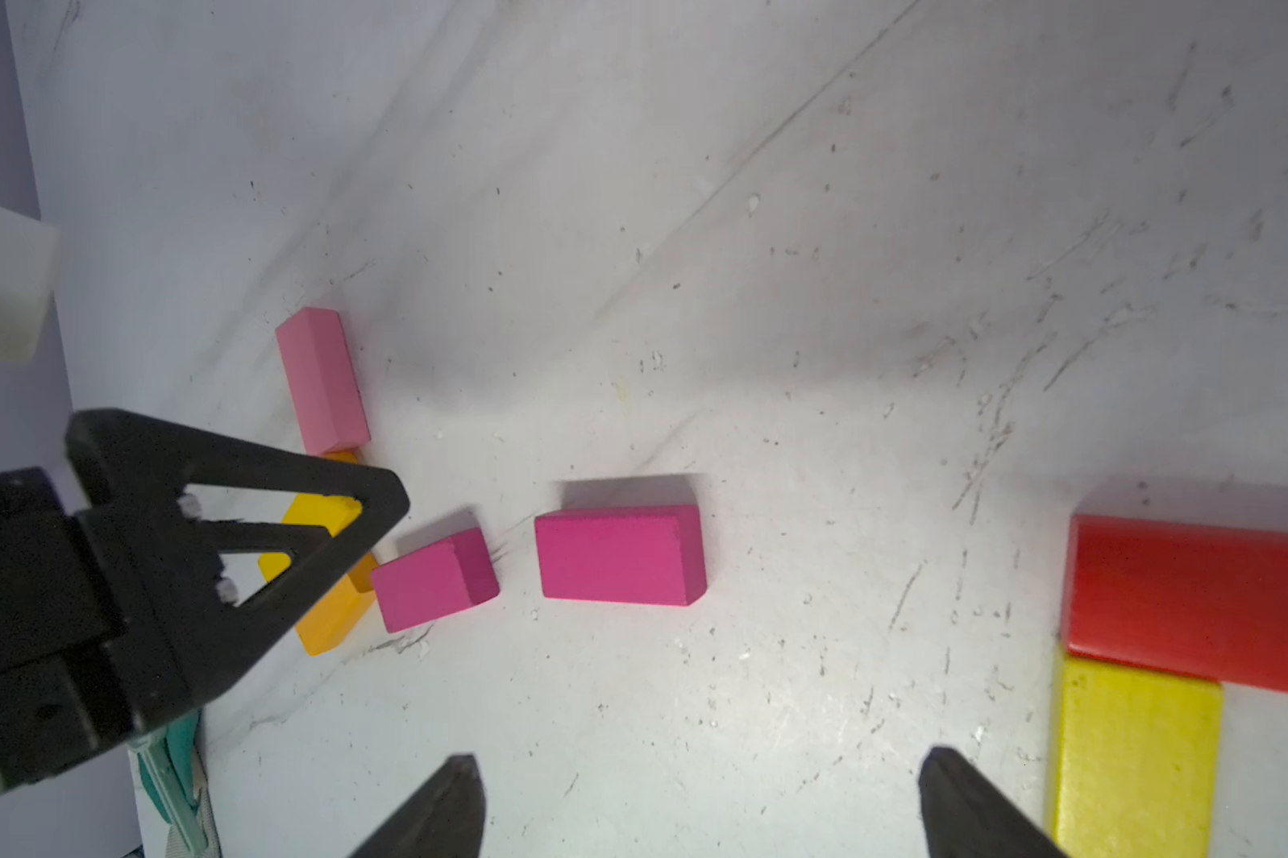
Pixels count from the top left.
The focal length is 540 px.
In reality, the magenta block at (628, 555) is 0.030m wide.
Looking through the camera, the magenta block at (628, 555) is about 0.181m away.
